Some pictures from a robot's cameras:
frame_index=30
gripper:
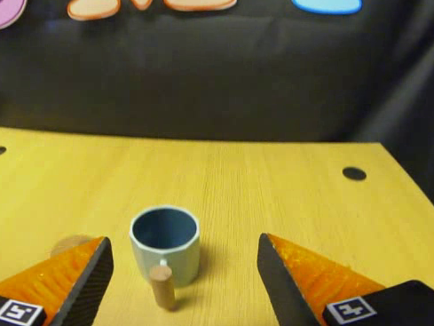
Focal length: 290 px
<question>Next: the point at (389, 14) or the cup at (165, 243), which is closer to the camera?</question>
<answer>the cup at (165, 243)</answer>
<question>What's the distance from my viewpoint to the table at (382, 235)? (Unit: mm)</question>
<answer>about 396 mm</answer>
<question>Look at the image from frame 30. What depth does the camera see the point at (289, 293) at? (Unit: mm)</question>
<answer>about 100 mm</answer>
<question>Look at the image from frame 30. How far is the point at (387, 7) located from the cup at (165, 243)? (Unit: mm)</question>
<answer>about 738 mm</answer>
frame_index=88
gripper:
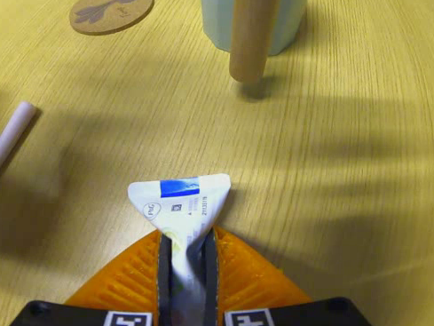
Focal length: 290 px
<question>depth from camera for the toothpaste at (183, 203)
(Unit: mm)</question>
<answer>about 140 mm</answer>
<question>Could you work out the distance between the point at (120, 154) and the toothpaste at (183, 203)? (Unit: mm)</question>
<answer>about 62 mm</answer>
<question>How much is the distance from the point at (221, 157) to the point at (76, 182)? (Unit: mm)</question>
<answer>about 94 mm</answer>
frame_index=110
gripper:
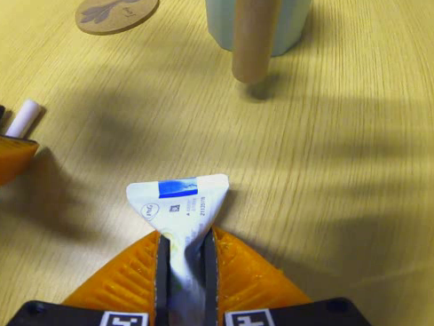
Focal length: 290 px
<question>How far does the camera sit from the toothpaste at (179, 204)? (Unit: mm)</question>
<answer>about 140 mm</answer>
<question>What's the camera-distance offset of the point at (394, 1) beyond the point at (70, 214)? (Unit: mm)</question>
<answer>about 68 mm</answer>
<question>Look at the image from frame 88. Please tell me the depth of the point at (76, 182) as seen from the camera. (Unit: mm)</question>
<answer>about 166 mm</answer>
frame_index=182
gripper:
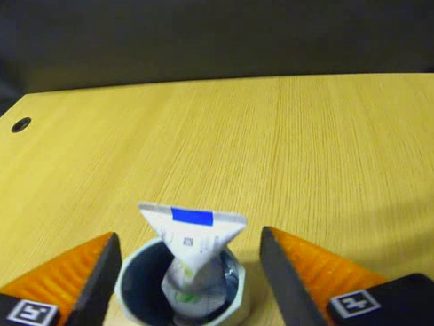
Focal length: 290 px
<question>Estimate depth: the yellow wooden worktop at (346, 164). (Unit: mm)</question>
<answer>about 303 mm</answer>
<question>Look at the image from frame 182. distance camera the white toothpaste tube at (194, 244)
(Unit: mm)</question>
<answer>about 121 mm</answer>
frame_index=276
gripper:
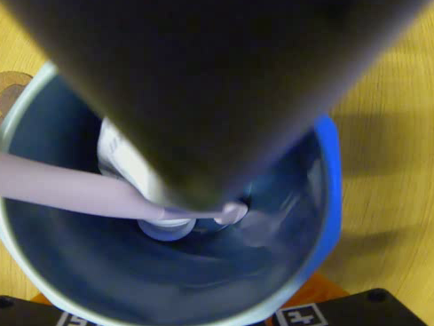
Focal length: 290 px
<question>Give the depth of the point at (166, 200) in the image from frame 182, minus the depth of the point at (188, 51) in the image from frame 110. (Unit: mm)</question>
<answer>118 mm</answer>
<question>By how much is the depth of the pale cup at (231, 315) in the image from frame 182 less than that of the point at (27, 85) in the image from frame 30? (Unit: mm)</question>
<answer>437 mm</answer>
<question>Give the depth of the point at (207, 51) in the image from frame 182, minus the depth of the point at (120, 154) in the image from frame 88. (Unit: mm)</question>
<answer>277 mm</answer>
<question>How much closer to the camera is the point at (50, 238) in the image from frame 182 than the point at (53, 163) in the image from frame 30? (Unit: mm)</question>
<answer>271 mm</answer>
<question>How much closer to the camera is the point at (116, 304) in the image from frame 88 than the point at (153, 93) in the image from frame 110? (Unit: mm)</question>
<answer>107 mm</answer>
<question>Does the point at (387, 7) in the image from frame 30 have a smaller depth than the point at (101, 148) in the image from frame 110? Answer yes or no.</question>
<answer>no</answer>
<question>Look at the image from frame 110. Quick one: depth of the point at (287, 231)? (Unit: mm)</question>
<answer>about 157 mm</answer>
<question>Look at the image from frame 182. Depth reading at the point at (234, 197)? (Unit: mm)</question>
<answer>about 308 mm</answer>
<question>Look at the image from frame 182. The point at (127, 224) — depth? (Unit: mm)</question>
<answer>about 307 mm</answer>
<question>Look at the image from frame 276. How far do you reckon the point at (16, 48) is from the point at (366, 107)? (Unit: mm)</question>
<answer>about 246 mm</answer>
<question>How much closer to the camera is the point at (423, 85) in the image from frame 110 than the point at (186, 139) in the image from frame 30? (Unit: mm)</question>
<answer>511 mm</answer>
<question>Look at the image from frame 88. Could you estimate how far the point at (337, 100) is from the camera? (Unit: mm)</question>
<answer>about 188 mm</answer>
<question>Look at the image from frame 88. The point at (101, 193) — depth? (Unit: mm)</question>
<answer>about 165 mm</answer>
